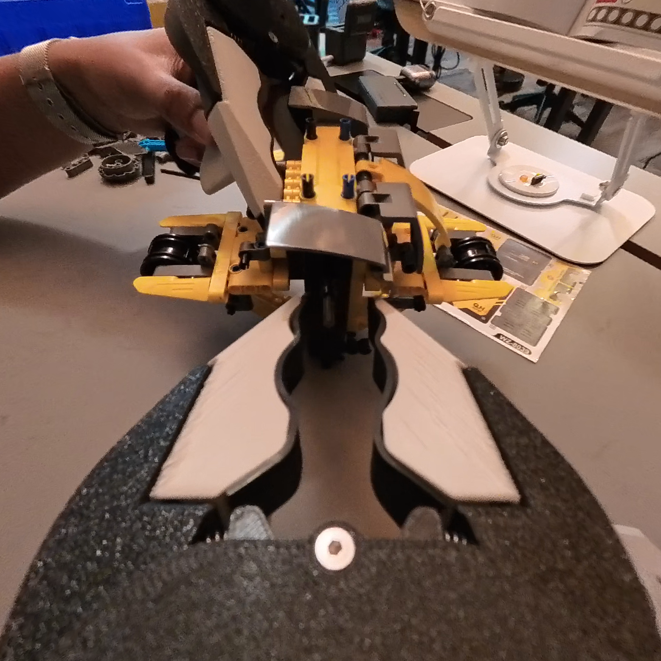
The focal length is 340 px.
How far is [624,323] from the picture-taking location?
0.253 meters

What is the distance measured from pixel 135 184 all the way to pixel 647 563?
478 mm

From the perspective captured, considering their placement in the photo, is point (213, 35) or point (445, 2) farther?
point (445, 2)

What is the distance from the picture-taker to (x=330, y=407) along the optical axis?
211mm

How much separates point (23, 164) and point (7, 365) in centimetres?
15.7

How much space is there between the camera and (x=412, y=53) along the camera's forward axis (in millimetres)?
2351

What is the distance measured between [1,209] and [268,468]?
42.8 centimetres

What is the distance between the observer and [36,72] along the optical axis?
22.0 centimetres

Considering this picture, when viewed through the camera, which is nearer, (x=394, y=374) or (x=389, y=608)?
(x=389, y=608)

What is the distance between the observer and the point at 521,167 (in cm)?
37.8

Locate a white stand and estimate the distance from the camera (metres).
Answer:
(552, 206), 0.345 metres

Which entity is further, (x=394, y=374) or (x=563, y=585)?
(x=394, y=374)

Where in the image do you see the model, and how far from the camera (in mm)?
(327, 161), 155 mm

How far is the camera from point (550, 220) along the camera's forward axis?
0.330 m

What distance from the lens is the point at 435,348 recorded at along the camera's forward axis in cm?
10.1

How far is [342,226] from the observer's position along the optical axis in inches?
4.83

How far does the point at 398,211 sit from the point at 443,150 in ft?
1.177

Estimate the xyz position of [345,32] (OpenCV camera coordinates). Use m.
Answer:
(0.030, -0.515, 0.590)

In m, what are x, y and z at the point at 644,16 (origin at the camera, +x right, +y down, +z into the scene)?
(0.178, -0.178, 0.186)
